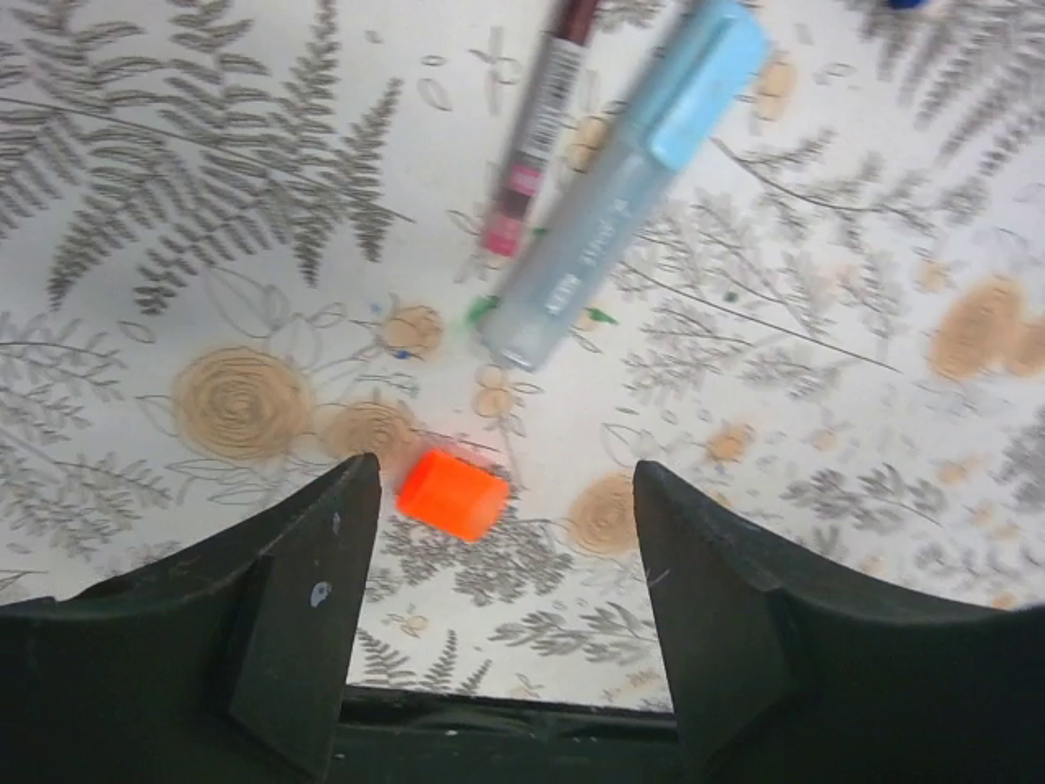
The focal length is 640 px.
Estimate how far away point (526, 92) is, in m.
0.177
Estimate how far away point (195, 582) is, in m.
0.077
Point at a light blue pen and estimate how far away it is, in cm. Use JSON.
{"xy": [720, 48], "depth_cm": 16.9}
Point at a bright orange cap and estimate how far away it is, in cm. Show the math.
Location: (448, 494)
Edges: (409, 476), (498, 517)
Span in the image = sqrt((498 - 409)^2 + (517 - 476)^2) = 98 px
Physical span: about 3.5 cm
Depth = focal length * physical span / span in the image = 640 * 3.5 / 98 = 22.9 cm
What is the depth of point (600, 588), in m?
0.278
